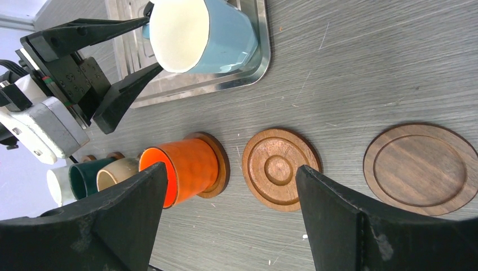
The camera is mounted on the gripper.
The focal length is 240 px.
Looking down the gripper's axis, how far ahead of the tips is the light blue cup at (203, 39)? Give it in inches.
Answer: 5 inches
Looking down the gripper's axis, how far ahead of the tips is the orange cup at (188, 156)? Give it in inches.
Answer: 4 inches
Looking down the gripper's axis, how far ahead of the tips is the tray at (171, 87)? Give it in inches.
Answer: 10 inches
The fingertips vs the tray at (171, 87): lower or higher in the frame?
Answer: lower
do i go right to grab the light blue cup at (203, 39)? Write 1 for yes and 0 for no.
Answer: 0
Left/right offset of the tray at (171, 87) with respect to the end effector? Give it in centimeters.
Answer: 11 centimeters left
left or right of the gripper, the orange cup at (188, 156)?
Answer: left
